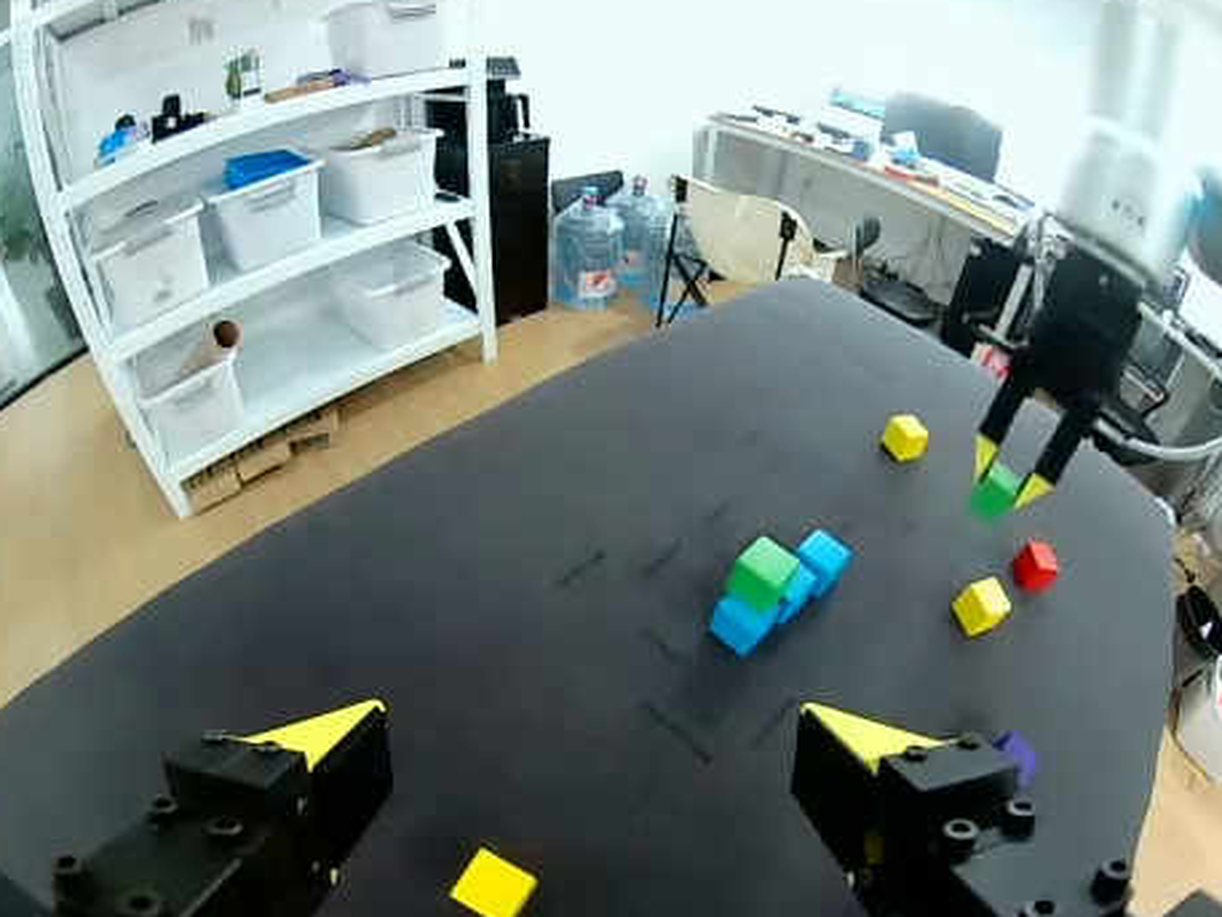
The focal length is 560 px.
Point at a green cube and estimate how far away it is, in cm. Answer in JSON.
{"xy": [768, 562], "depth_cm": 32.0}
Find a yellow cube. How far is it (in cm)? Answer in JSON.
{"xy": [496, 888], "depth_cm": 21.7}
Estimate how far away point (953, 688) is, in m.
0.321
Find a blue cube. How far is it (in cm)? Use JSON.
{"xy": [822, 554], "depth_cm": 36.3}
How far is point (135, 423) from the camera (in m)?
1.065
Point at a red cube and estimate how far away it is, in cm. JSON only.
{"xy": [1036, 562], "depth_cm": 36.3}
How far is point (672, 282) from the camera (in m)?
1.908
